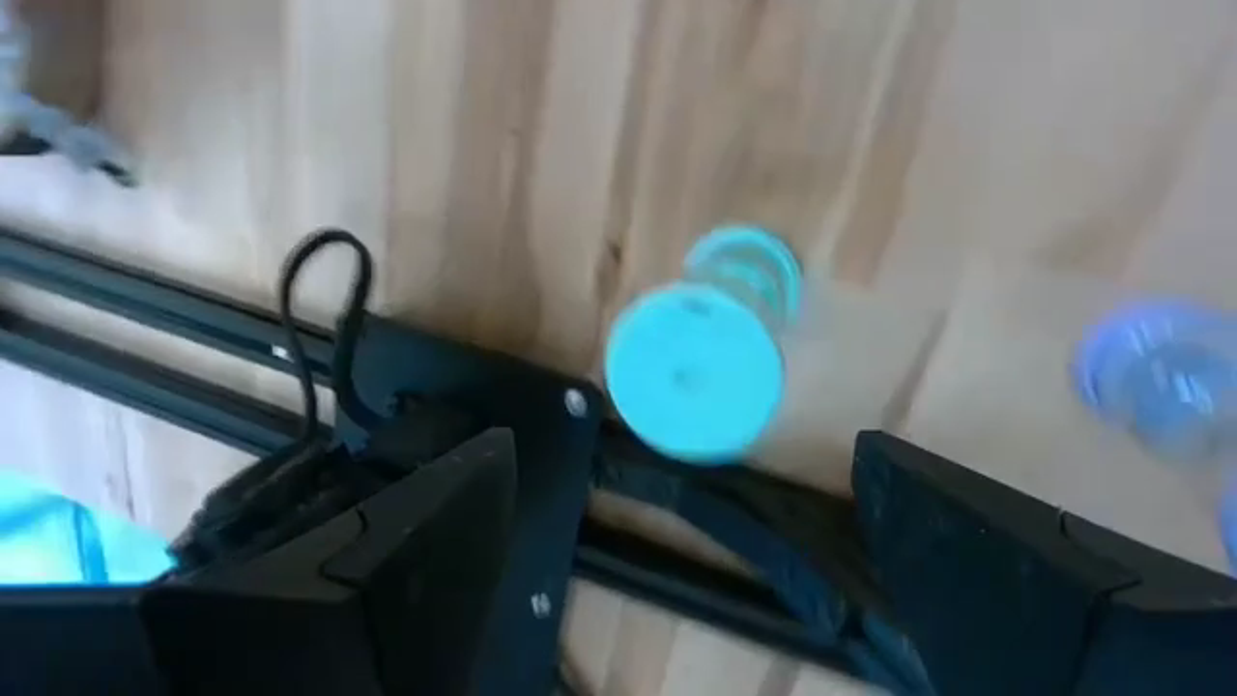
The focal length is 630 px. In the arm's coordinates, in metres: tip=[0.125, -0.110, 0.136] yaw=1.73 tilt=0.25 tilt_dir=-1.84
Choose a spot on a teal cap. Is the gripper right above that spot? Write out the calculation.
Teal cap: pixel (698, 372)
Going straight down, the gripper lands at: (705, 390)
Error right in the image ≈ -0.002 m
Error up in the image ≈ 0.004 m
Image right, in the arm's axes = (cos(yaw), sin(yaw)) = (cos(1.73), sin(1.73)) = (-0.159, 0.987)
Image up, in the arm's axes = (-sin(yaw), cos(yaw)) = (-0.987, -0.159)
Move = error right * image right + error up * image up = -0.002 * (-0.159, 0.987) + 0.004 * (-0.987, -0.159) = (-0.004, -0.003) m
Goal = tip + move = (0.125, -0.110) + (-0.004, -0.003) = (0.121, -0.113) m
Distance to move = sqrt((-0.004)^2 + (-0.003)^2) = 0.005 m
Lined up (within 0.02 m)? 0.005 < 0.02, so yes
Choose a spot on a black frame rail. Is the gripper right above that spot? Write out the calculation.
Black frame rail: pixel (234, 331)
Going straight down, the gripper lands at: (705, 390)
Error right in the image ≈ -0.241 m
Error up in the image ≈ -0.018 m, ignoring height (the point only appears above the landing spot because of the viewpoint)
Image right, in the arm's axes = (cos(yaw), sin(yaw)) = (cos(1.73), sin(1.73)) = (-0.159, 0.987)
Image up, in the arm's axes = (-sin(yaw), cos(yaw)) = (-0.987, -0.159)
Move = error right * image right + error up * image up = -0.241 * (-0.159, 0.987) + (-0.018) * (-0.987, -0.159) = (0.056, -0.235) m
Goal = tip + move = (0.125, -0.110) + (0.056, -0.235) = (0.181, -0.345) m
Distance to move = sqrt(0.056^2 + (-0.235)^2) = 0.242 m
Lined up (within 0.02 m)? 0.242 >= 0.02, so no
